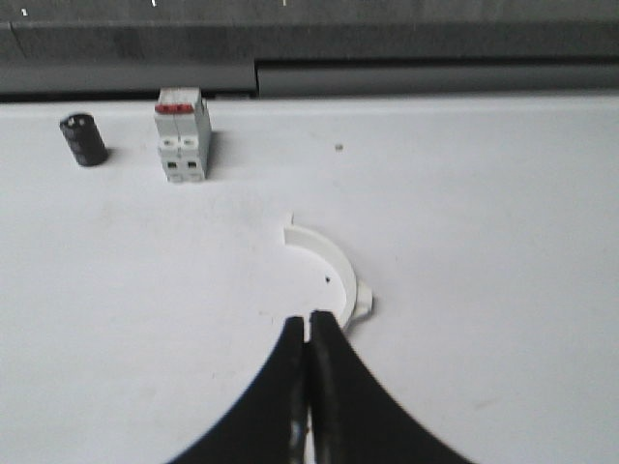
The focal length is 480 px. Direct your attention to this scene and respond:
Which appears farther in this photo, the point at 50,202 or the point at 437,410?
the point at 50,202

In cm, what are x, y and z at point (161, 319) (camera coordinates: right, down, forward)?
(-10.6, 7.2, 35.0)

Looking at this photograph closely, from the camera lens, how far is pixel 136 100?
0.54m

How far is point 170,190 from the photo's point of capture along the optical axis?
1.443 feet

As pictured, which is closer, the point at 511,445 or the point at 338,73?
the point at 511,445

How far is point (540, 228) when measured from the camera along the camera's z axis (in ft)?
1.36

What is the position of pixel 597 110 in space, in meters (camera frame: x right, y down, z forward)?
(0.324, -0.123, 0.535)

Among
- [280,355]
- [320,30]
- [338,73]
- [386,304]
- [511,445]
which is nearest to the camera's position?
[280,355]

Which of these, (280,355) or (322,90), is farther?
(322,90)

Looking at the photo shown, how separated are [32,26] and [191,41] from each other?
146 mm

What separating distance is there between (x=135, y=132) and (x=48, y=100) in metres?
0.12

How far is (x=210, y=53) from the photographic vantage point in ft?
1.58

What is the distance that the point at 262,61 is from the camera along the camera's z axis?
1.702ft

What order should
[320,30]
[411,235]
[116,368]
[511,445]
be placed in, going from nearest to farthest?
1. [511,445]
2. [116,368]
3. [411,235]
4. [320,30]

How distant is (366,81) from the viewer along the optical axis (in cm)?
54.1

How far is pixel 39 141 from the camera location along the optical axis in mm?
485

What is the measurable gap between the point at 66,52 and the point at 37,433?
35.1 cm

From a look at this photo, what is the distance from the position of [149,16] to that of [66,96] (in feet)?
0.47

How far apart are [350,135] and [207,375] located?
0.28 m

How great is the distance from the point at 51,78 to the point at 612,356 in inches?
22.64

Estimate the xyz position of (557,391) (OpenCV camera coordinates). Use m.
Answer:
(0.166, 0.113, 0.318)

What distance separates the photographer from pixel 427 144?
49.0cm

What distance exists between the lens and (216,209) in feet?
1.39
